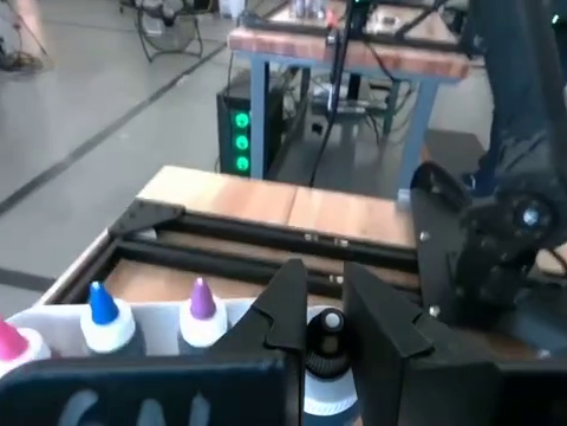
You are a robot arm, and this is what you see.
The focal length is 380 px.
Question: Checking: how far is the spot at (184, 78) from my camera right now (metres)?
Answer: The spot at (184, 78) sits about 3.292 m away.

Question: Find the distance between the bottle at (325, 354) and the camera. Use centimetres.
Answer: That's 10.2 cm.

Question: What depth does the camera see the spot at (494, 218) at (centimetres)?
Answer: It's about 29.3 cm away.

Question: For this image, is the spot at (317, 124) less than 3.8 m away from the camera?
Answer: yes

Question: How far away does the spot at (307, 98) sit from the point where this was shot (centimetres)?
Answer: Approximately 245.9 cm.

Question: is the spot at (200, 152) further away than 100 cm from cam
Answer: yes

